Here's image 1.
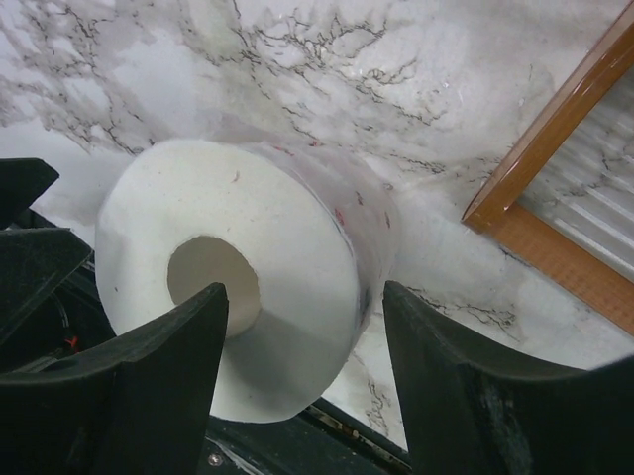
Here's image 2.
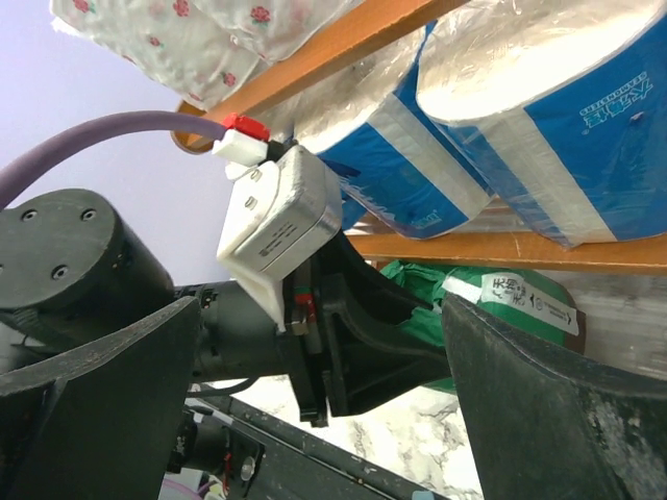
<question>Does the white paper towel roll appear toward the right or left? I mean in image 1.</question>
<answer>left</answer>
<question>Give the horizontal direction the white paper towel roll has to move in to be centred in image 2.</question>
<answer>left</answer>
